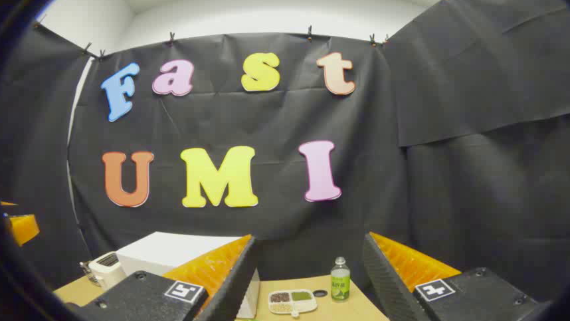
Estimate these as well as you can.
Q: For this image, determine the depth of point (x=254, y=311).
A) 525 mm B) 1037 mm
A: A
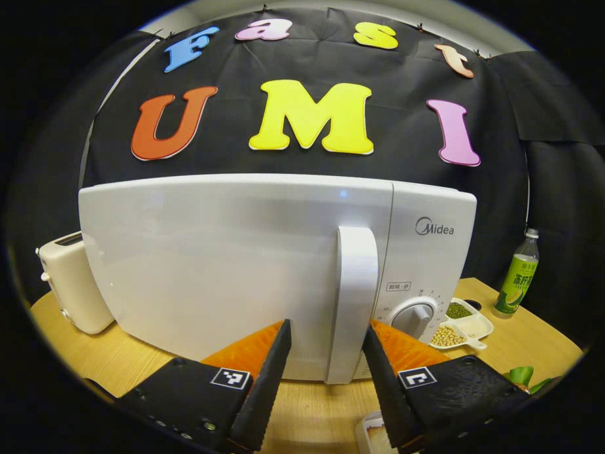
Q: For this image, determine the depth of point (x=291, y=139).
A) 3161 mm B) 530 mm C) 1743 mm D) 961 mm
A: B
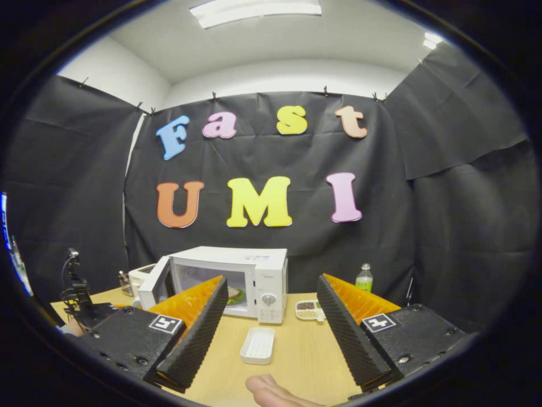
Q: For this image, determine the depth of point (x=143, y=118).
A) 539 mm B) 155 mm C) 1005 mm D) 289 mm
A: C
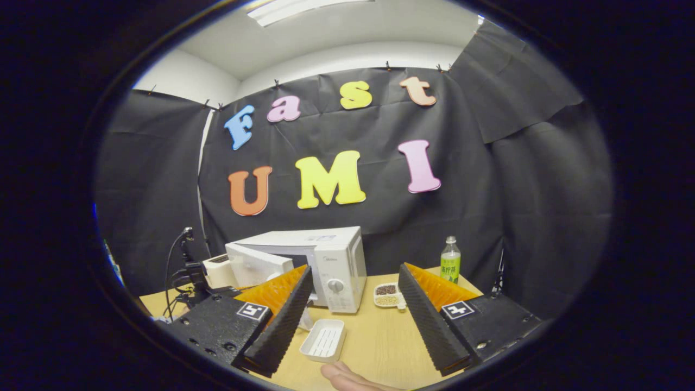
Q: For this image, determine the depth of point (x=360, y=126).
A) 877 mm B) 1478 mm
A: A
